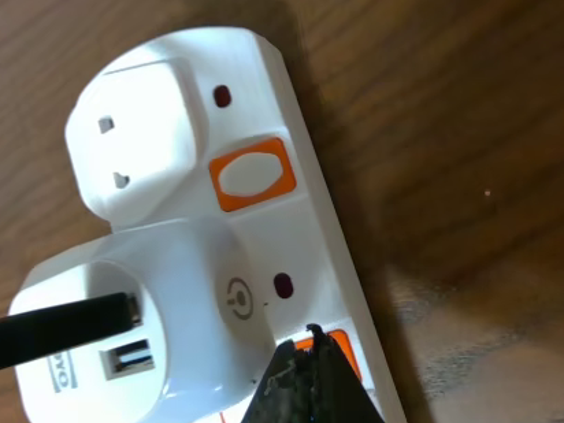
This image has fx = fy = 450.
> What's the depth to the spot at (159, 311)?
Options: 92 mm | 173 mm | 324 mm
92 mm
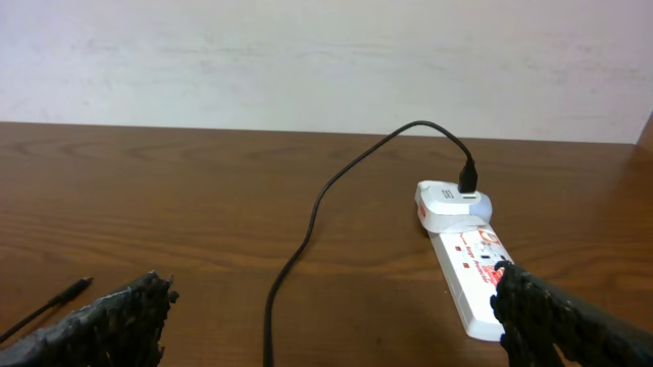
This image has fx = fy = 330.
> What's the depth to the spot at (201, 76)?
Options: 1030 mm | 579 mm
579 mm
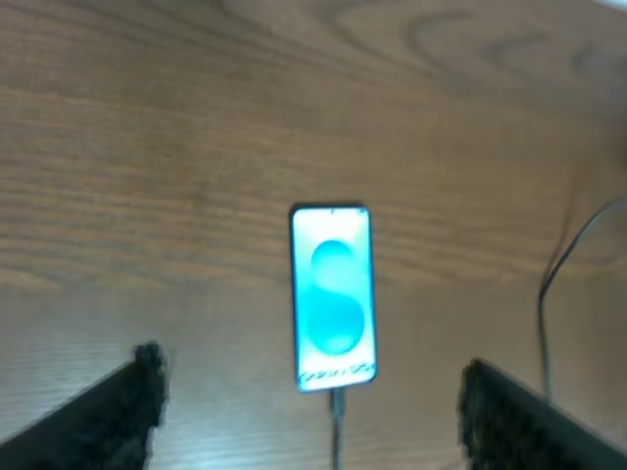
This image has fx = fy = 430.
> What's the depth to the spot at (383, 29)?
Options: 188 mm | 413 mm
413 mm
